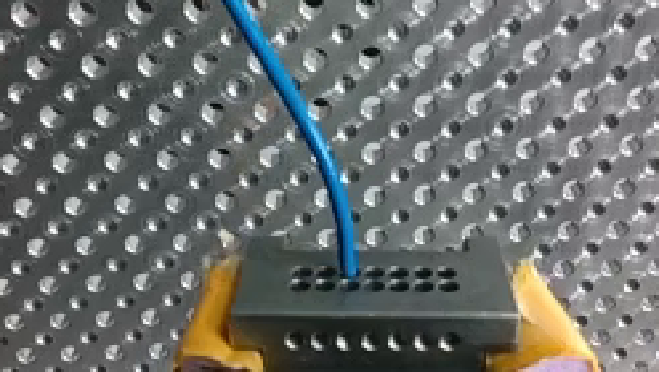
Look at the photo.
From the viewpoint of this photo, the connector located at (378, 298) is 11.4 centimetres away.
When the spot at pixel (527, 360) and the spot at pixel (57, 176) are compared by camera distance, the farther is the spot at pixel (57, 176).
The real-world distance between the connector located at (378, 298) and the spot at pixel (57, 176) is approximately 23.7 centimetres.
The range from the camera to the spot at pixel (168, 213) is 32.9 centimetres.
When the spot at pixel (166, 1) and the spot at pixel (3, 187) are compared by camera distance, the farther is the spot at pixel (3, 187).
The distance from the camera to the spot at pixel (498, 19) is 28.1 centimetres.
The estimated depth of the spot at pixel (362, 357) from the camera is 11.5 centimetres.
